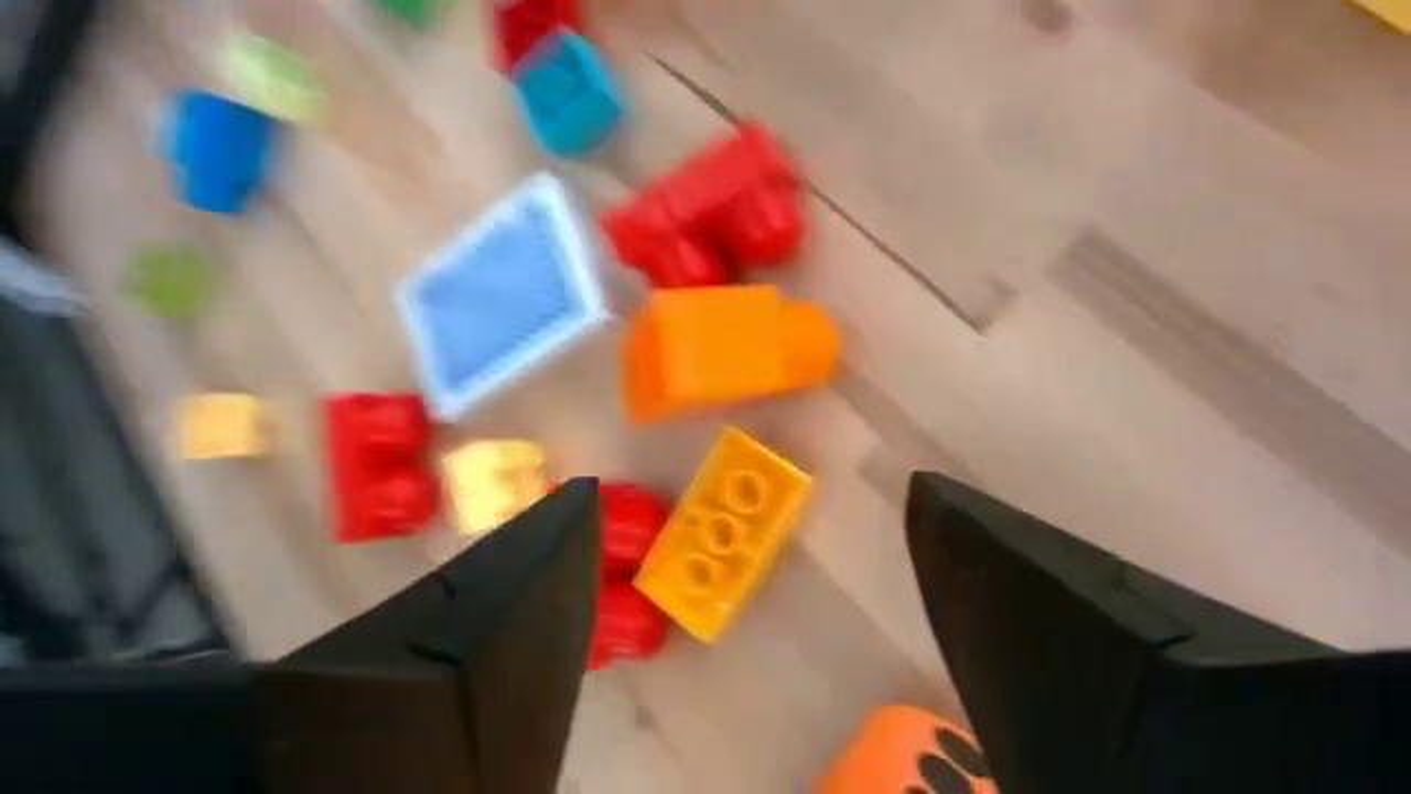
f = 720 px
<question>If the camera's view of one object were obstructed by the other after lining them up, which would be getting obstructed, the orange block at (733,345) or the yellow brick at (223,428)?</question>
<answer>the yellow brick</answer>
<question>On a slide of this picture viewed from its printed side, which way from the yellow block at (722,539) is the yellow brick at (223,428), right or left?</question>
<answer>left</answer>
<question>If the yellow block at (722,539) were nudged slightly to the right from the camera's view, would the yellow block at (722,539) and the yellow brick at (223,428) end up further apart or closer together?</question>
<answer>further apart</answer>
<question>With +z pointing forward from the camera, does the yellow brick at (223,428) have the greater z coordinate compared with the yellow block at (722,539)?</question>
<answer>yes</answer>
